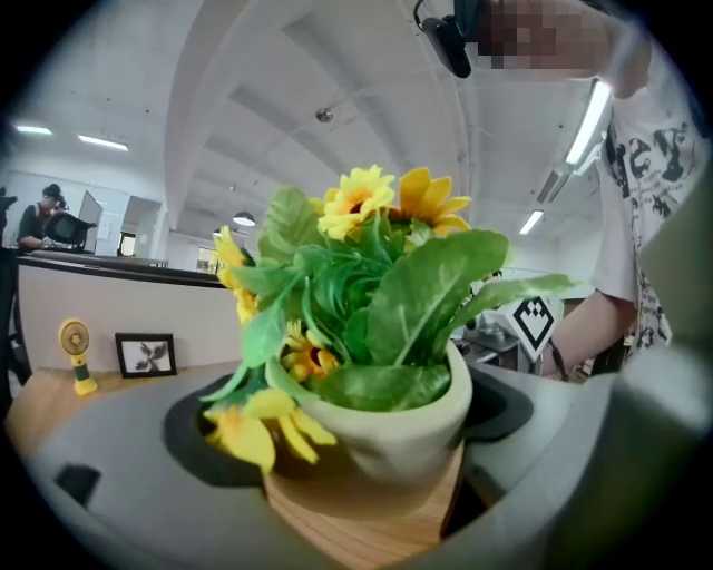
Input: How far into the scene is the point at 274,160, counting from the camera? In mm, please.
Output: 2904 mm
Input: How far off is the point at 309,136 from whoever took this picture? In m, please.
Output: 2.404 m
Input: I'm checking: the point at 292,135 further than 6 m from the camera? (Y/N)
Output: N
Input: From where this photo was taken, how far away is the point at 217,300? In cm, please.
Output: 39.9 cm
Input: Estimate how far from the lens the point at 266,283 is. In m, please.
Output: 0.085 m
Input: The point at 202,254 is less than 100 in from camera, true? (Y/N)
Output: N
